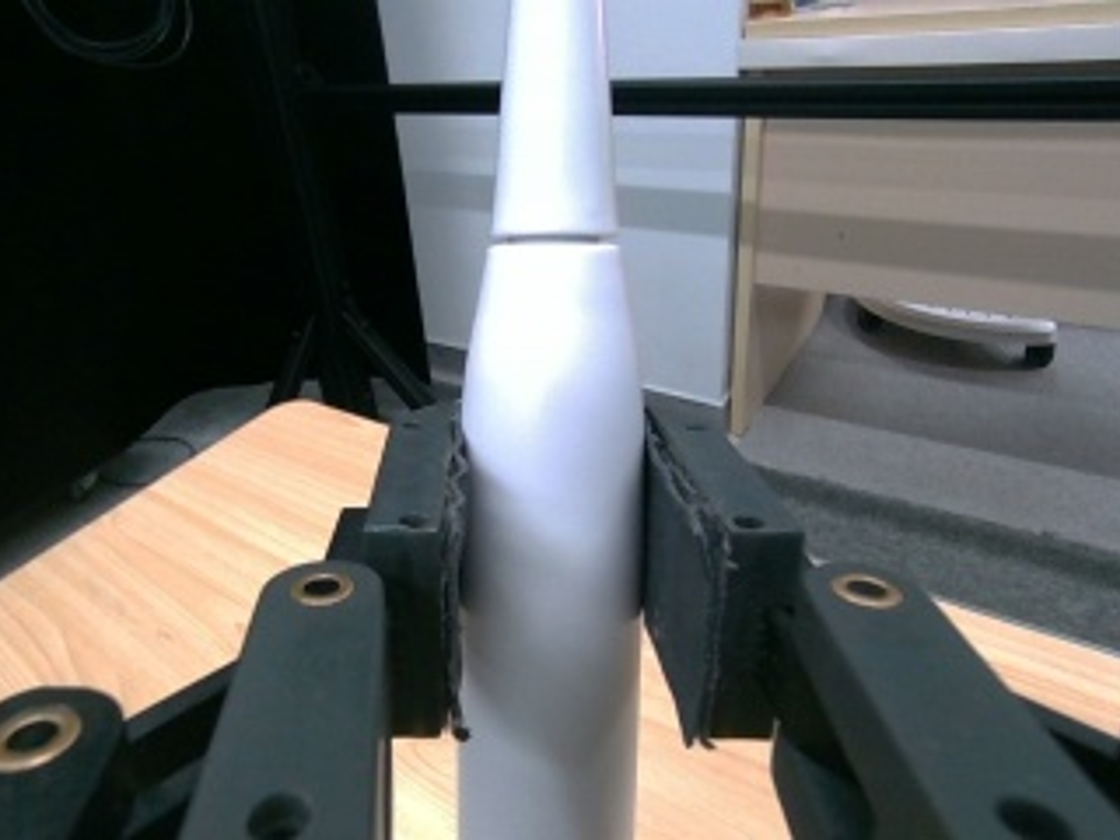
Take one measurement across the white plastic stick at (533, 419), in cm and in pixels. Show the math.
Real span ≈ 2.2 cm
Edge pixels: (463, 419), (642, 419)
Apparent span = 642 − 463 = 179 px
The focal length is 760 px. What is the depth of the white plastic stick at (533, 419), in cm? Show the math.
Depth = focal length × real span ÷ apparent span = 760 × 2.2 ÷ 179 = 9.3 cm
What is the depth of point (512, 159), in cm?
9.3
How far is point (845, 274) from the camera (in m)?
1.221
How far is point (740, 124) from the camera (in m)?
1.201
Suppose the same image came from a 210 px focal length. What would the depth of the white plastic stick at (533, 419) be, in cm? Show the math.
Depth = focal length × real span ÷ apparent span = 210 × 2.2 ÷ 179 = 2.6 cm
